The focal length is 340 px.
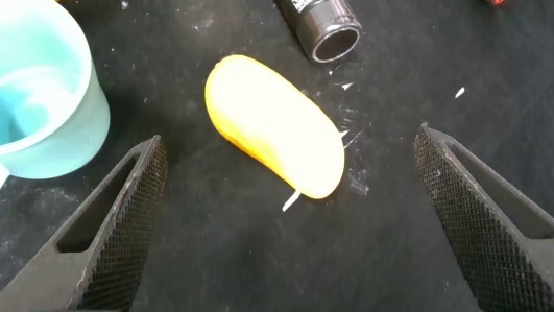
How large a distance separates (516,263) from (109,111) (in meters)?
0.241

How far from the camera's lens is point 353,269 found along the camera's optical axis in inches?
10.39

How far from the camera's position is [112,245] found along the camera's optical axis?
0.248 feet

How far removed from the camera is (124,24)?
0.252 metres

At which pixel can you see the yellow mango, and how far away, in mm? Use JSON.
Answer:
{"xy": [274, 139], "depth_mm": 224}

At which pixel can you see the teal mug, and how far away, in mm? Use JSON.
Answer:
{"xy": [7, 92], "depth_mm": 203}

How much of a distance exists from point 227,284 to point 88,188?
0.115m

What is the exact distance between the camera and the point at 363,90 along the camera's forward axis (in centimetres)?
30.8

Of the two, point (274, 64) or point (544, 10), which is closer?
point (274, 64)

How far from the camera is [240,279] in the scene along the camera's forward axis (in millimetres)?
235

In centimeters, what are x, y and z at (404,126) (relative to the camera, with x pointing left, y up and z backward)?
(-11.6, 2.7, -31.2)

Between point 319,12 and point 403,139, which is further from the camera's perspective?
point 403,139

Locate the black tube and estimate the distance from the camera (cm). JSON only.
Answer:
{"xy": [313, 9], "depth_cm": 26.3}

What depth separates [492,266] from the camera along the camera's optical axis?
0.276 ft

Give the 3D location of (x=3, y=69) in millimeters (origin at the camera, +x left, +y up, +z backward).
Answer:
(159, 51, -188)

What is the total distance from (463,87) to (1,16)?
0.375m

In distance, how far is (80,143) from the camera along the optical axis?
7.02 inches

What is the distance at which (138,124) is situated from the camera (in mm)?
239

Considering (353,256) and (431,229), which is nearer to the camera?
(353,256)

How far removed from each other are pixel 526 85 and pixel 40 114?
461 mm
